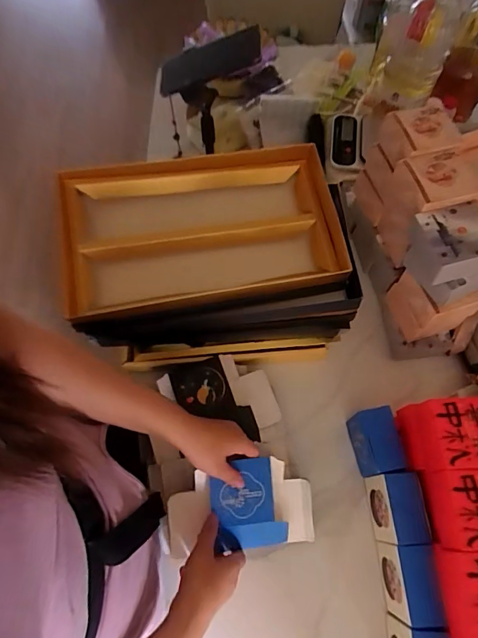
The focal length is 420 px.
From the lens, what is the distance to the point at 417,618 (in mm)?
495

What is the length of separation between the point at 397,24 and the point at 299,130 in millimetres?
257

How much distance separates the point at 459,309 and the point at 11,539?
0.59m

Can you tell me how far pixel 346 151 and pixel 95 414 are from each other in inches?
26.75

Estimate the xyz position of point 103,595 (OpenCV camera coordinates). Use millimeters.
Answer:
(-121, 247, 372)

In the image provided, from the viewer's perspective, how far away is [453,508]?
0.49 meters

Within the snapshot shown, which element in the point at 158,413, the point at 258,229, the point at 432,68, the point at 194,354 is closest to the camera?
the point at 158,413

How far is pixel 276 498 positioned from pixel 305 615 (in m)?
0.16

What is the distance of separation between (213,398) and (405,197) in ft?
1.33

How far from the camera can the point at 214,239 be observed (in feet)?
2.02

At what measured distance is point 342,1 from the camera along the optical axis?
1.60 meters

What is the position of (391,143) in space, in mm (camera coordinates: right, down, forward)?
(230, -266, 632)

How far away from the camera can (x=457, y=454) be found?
506 mm

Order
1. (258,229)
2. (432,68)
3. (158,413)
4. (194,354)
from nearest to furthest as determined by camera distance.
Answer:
(158,413), (258,229), (194,354), (432,68)

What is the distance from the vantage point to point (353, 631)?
564 mm

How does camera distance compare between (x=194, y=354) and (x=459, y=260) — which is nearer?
(x=459, y=260)

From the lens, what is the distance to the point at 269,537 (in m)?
0.56

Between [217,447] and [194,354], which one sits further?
[194,354]

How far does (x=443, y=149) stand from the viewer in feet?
1.86

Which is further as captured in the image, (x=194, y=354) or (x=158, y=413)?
(x=194, y=354)

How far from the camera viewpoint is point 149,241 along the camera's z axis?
0.60m

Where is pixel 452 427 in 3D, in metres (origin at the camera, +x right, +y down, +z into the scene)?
(0.265, 0.135, 0.518)

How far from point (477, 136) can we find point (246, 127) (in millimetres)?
444
